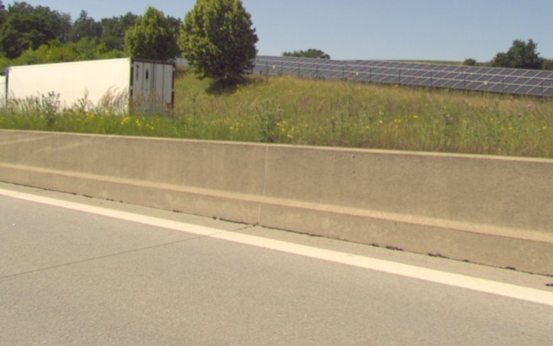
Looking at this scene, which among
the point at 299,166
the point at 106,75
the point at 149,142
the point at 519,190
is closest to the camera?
the point at 519,190

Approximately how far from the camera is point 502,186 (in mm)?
5897

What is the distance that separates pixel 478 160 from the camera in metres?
6.10

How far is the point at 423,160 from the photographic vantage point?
21.3ft

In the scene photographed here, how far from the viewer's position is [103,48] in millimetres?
67019

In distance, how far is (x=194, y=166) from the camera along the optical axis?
8.97 meters

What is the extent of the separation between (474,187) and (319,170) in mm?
1873

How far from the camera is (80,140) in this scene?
435 inches

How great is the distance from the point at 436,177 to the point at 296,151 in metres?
1.83

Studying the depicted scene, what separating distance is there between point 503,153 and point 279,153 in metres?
2.59

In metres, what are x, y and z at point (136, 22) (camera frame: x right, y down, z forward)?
(-12.75, -13.36, 61.87)

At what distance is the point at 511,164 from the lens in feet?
19.1

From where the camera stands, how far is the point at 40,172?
1181 centimetres

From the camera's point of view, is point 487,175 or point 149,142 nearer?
point 487,175

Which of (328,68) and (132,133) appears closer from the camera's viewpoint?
(132,133)

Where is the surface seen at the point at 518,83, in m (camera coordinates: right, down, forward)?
(19.19, -6.82, 52.28)

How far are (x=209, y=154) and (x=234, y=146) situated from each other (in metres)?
0.50

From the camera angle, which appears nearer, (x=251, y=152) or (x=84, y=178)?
(x=251, y=152)

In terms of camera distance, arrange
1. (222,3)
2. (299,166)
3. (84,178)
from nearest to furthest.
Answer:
(299,166)
(84,178)
(222,3)

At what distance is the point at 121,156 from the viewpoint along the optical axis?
1016 centimetres

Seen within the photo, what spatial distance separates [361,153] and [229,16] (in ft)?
150

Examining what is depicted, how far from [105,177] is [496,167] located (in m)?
6.31

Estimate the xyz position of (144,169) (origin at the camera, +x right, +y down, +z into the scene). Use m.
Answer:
(-1.82, -0.07, 9.73)
